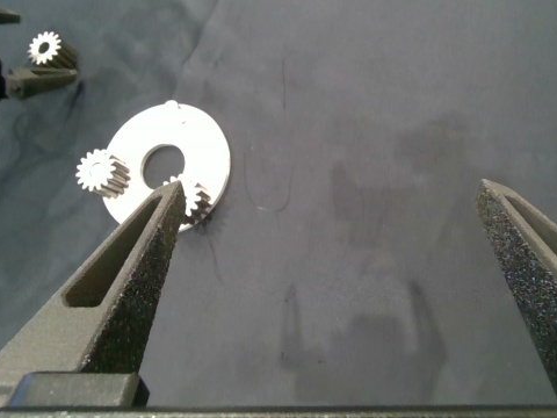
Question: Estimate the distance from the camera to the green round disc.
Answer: I can't tell, because I don't see any green round disc.

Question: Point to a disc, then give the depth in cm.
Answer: (209,151), 37.7cm

